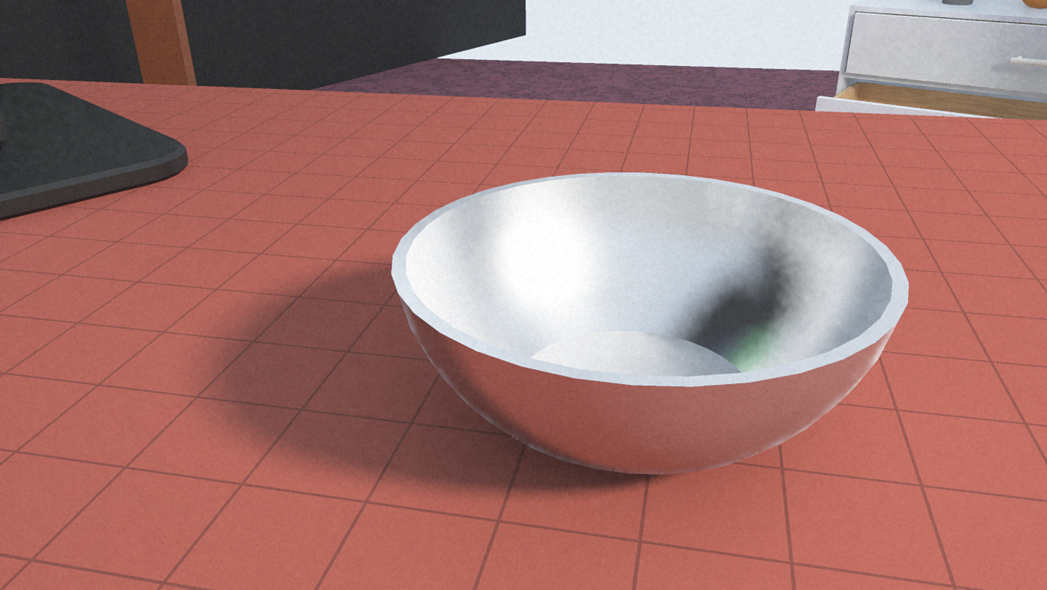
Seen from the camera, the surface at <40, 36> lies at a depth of 298 cm.
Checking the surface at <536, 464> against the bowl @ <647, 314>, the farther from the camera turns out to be the bowl @ <647, 314>.
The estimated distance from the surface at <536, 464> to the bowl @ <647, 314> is 6 cm.
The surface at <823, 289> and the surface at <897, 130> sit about 26 cm from each other.
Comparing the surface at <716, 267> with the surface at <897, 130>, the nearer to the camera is the surface at <716, 267>.
